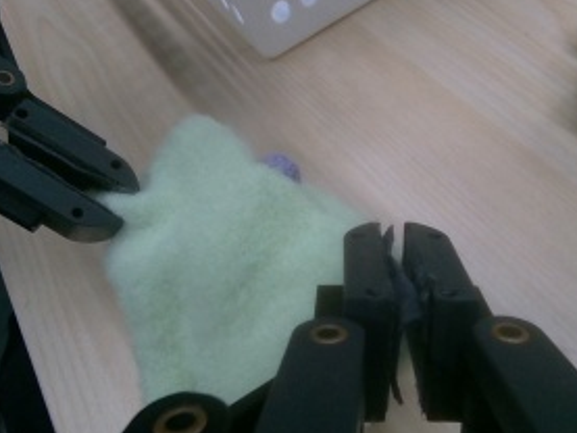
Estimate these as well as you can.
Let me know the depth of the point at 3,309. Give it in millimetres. The camera is 280 millimetres from the point at 3,309.
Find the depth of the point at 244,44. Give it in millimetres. Approximately 234 millimetres.
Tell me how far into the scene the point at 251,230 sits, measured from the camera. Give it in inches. About 5.4 inches.
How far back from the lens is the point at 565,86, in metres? The point at 565,86 sits about 0.170 metres away.
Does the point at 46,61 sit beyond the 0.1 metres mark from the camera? Yes.
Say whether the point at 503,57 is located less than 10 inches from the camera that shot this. Yes.
